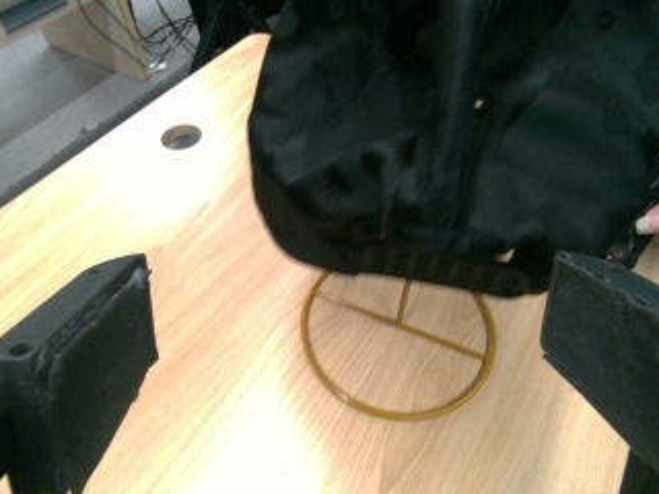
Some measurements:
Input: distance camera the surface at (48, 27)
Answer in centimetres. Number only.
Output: 169.4
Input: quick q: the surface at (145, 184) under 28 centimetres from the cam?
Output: No.
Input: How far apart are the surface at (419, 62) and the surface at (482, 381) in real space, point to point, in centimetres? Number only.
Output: 26.1
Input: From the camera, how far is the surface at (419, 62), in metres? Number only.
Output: 0.166
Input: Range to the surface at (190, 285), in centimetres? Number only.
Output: 40.1
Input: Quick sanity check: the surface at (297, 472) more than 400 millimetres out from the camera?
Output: No.
